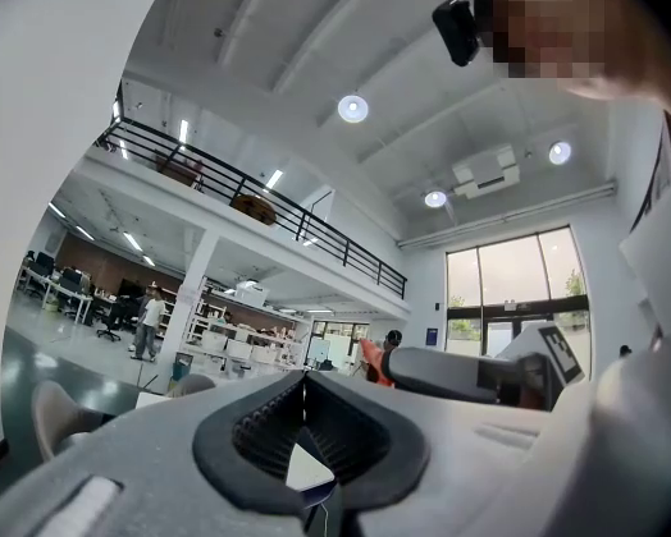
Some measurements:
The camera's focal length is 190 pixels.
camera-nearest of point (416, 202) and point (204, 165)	point (204, 165)
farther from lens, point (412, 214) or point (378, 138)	point (412, 214)
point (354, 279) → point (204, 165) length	365 centimetres
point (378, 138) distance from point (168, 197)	471 centimetres
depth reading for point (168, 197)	205 centimetres
